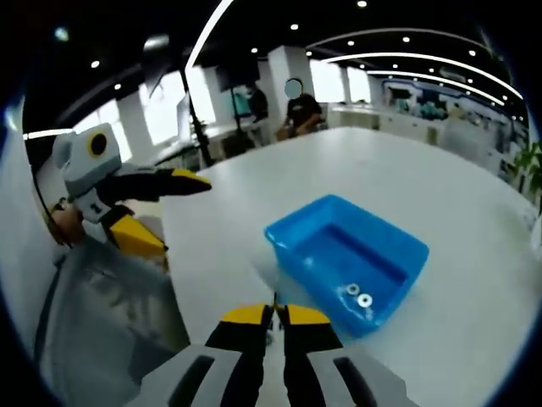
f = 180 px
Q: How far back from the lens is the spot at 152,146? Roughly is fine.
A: approx. 119 in
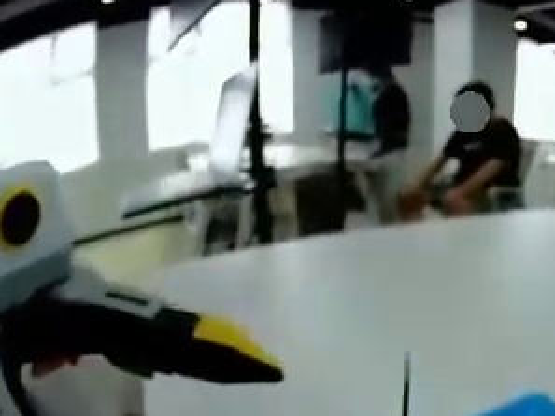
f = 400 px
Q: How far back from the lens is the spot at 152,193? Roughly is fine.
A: approx. 34 in
